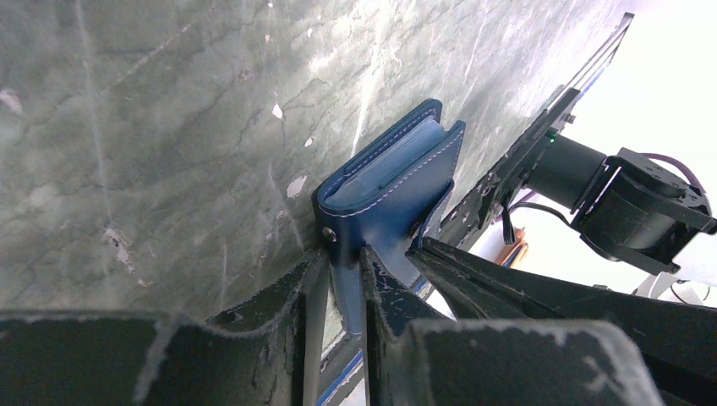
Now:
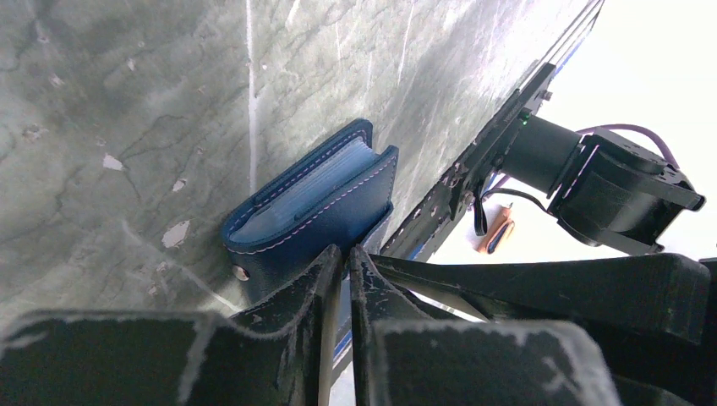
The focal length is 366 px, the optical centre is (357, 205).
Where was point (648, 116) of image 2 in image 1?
[663, 146]
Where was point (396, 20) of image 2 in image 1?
[472, 27]
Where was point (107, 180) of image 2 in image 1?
[271, 126]
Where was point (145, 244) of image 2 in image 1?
[276, 189]
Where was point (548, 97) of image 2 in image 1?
[571, 120]
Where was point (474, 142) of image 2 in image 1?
[506, 154]
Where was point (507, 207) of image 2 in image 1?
[521, 229]
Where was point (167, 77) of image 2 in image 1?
[326, 47]
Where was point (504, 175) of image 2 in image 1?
[529, 190]
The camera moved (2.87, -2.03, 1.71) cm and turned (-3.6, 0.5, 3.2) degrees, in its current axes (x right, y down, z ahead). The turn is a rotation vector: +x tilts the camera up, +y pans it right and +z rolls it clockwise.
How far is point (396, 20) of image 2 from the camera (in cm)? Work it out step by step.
Match in image 1: (472, 27)
Lens distortion: small
Without the rotation = (472, 27) rotated by (3.6, -0.5, -3.2) degrees = (461, -8)
Parallax in x = 461 - 396 = 65 px
Pixels from centre = 461 - 357 = 104 px
Depth = (focal length * move right - pixels from centre * move ahead) / parallax = (366 * 2.87 - 104 * 1.71) / 65 = (1050.42 - 177.84) / 65 = 872.58 / 65 = 13.4 cm
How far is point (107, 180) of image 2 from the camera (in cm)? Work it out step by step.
Match in image 1: (271, 126)
Lens distortion: small
Without the rotation = (271, 126) rotated by (3.6, -0.5, -3.2) degrees = (261, 107)
Parallax in x = 261 - 107 = 154 px
Pixels from centre = 261 - 357 = -96 px
Depth = (focal length * move right - pixels from centre * move ahead) / parallax = (366 * 2.87 - (-96) * 1.71) / 154 = (1050.42 - (-164.16)) / 154 = 1214.58 / 154 = 7.9 cm
